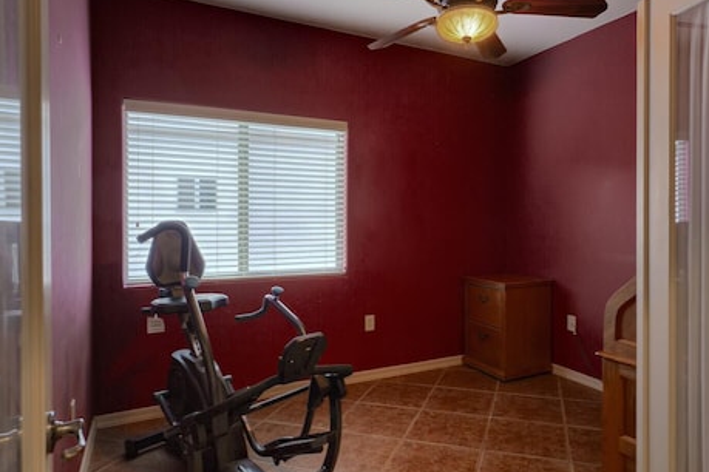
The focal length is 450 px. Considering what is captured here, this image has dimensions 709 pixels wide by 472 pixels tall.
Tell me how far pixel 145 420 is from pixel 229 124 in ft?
6.53

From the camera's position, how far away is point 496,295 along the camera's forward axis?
351 cm

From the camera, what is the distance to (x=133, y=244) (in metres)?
3.00

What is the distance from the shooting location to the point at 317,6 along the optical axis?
306 cm

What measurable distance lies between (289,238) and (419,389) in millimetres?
1500

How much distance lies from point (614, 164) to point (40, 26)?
10.8 ft

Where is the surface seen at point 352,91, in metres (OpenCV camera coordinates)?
(0.00, -1.13, 3.50)

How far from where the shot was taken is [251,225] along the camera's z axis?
3.30 meters

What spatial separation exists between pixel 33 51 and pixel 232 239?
96.3 inches

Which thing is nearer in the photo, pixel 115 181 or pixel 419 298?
pixel 115 181

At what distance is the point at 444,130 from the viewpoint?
3838 mm

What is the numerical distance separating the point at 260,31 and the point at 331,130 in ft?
2.73

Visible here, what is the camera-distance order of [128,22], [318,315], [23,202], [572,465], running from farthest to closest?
[318,315] > [128,22] > [572,465] > [23,202]

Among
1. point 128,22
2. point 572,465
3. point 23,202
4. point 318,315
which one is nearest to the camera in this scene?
point 23,202

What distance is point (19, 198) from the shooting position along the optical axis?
31.5 inches

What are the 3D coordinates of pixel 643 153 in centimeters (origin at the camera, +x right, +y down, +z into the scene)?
(91, -26, 131)

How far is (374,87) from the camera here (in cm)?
357

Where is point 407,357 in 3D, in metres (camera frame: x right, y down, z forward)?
(0.45, 1.01, 3.76)

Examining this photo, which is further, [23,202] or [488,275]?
[488,275]

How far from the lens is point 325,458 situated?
2259 millimetres

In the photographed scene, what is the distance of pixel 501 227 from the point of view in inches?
162

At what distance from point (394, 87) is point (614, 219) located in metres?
1.99

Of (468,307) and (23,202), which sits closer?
(23,202)
